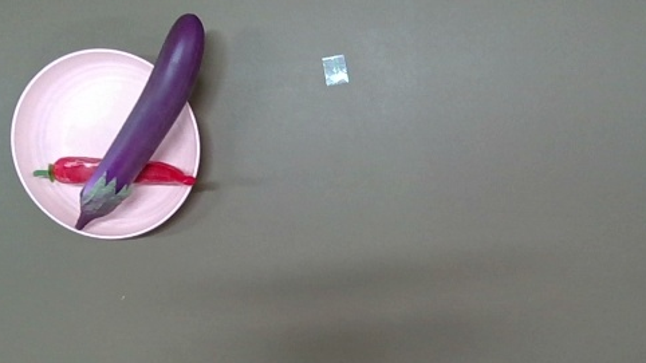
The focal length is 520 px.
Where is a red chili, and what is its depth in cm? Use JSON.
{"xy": [73, 170], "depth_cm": 53.5}
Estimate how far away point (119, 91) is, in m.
0.552
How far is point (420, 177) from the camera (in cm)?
56.9
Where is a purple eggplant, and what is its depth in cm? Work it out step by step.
Position in the image: (158, 106)
Edges: (94, 218), (201, 23)
Size in the image = √((201 − 94)² + (218 − 23)²) = 222 px
True size ≈ 22.9 cm
Depth = focal length × true size / size in the image = 520 × 22.9 / 222 = 53.6 cm
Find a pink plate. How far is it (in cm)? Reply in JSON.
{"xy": [73, 110], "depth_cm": 55.4}
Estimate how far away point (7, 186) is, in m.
0.570
